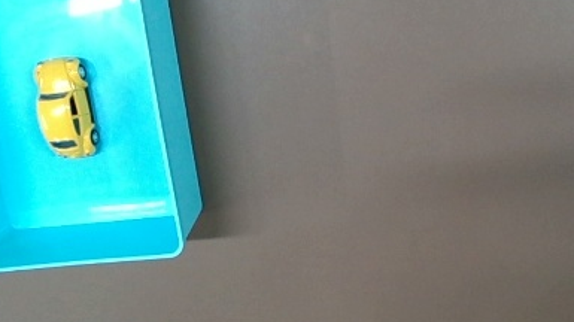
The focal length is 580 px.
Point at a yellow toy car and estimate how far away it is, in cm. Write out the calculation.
Location: (66, 117)
Edge pixels: (54, 58), (74, 157)
Span in the image = sqrt((74 - 54)^2 + (157 - 58)^2) = 101 px
True span ≈ 10.3 cm
Distance from the camera = focal length * true span / span in the image = 580 * 10.3 / 101 = 59.1 cm
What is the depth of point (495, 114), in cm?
61.1
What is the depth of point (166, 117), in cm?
54.3
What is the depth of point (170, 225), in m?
0.609
